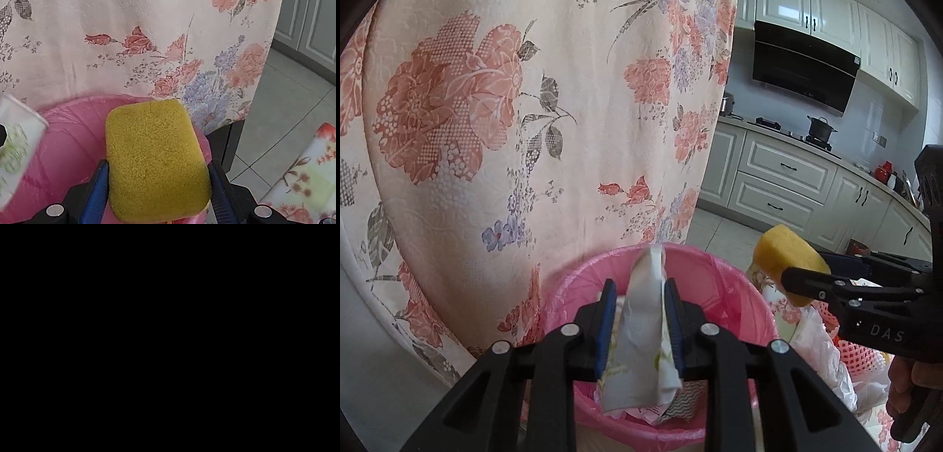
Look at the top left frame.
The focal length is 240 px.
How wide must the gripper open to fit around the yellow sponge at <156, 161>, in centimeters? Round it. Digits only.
5

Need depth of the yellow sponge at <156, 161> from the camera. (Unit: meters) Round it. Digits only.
0.11

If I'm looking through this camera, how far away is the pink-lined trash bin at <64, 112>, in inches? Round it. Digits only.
12

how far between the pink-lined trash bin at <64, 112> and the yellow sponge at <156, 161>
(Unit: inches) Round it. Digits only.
9

